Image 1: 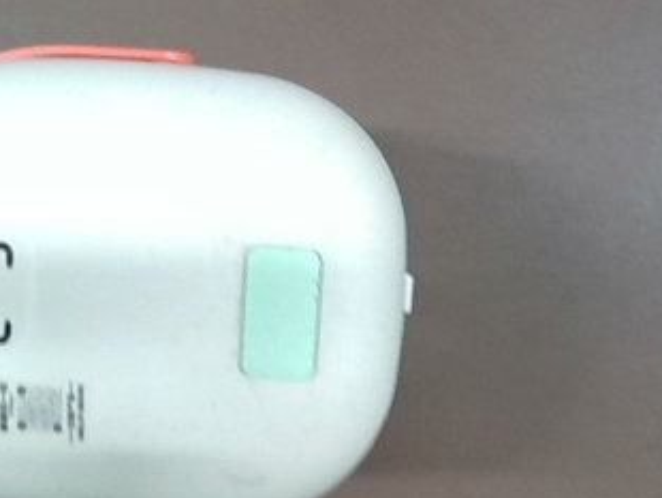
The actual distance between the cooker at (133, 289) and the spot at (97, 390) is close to 3.6cm.
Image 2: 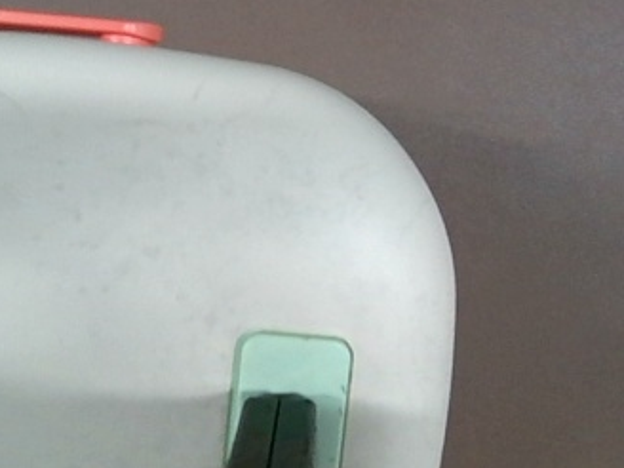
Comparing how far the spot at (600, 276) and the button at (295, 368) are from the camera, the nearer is the button at (295, 368).
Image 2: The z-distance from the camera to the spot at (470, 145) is 33.6cm.
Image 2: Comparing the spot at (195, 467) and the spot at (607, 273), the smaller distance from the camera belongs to the spot at (195, 467).
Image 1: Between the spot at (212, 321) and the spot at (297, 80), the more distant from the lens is the spot at (297, 80).
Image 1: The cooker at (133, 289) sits 27.8cm from the camera.
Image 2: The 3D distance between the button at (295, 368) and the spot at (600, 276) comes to 22.8cm.
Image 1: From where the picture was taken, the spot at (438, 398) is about 45.1cm away.
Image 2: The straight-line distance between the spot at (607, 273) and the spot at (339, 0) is 17.8cm.
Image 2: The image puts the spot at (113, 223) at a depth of 15.8cm.
